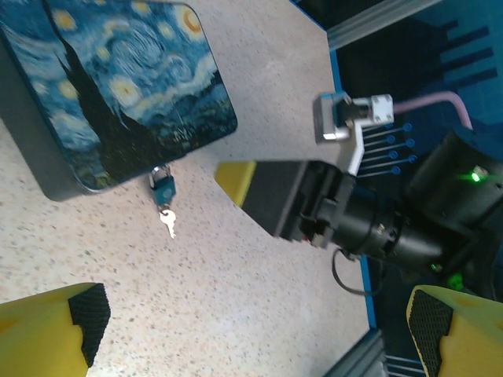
In tool terms, how much left/right and up/down until the tool tip points at the box at (119, 87)? [m] Answer: left by 0.101 m / up by 0.037 m
how far in front of the tool tip is the box at (119, 87), along the approach
[m] Answer: roughly 0.161 m
